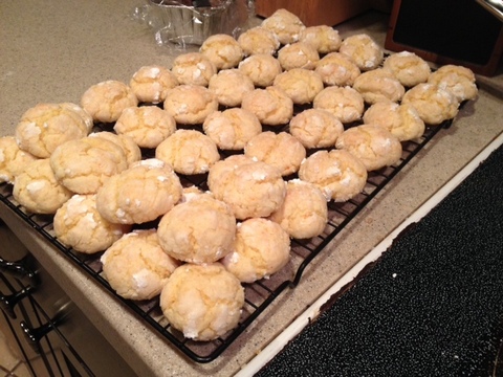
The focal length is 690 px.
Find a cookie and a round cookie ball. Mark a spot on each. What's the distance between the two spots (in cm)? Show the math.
Cookie: pixel (139, 193), depth ~ 43.6 cm
Round cookie ball: pixel (202, 301), depth ~ 40.3 cm
Difference in the image plane ~ 7.6 cm
Depth difference = 43.6 - 40.3 = 3.3 cm
Distance = sqrt(difference in the image plane**2 + depth difference**2) = sqrt(7.6**2 + 3.3**2) = 8.3 cm
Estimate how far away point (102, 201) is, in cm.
44.0
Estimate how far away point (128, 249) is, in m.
0.429
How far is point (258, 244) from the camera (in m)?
0.434
